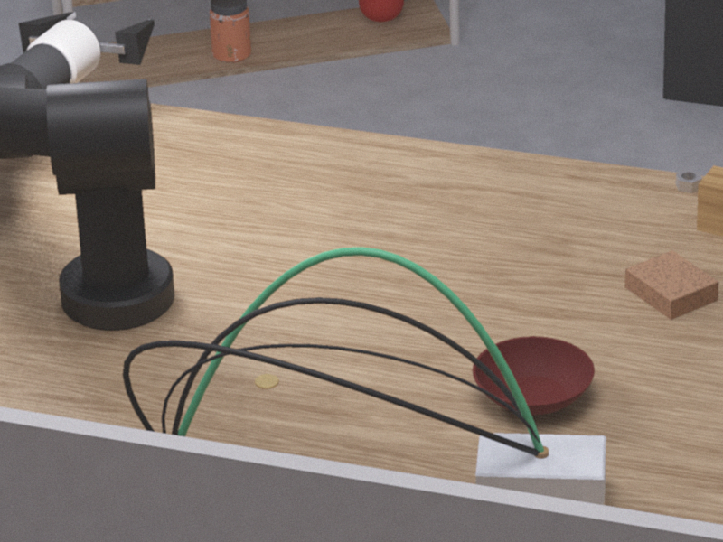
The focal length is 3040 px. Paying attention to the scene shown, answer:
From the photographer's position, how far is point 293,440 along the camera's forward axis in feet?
9.634

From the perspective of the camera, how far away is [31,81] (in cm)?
328.7

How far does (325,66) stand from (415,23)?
19.4 centimetres

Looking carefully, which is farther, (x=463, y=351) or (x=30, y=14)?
(x=30, y=14)

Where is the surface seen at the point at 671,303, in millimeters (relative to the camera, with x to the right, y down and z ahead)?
(315, 33, 3081)

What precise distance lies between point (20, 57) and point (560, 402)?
785 millimetres

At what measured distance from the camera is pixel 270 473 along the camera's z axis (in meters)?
2.660

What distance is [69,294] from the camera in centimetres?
311.0

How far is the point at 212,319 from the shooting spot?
3121 mm

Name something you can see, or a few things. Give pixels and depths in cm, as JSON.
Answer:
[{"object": "coin", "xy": [267, 381], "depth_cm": 301.9}, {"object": "bowl", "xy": [539, 372], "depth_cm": 301.0}]

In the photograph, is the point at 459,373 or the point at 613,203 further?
the point at 613,203

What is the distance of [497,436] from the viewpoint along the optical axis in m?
2.770

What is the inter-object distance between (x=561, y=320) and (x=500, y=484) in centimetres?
34.6

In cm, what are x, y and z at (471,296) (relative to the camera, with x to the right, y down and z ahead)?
(11.3, 2.7, 314.1)

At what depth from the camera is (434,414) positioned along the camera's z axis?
273.9 cm

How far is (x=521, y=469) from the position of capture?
2.796 m

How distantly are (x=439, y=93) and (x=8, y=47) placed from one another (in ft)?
2.463

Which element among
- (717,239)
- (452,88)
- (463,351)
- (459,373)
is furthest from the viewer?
(452,88)
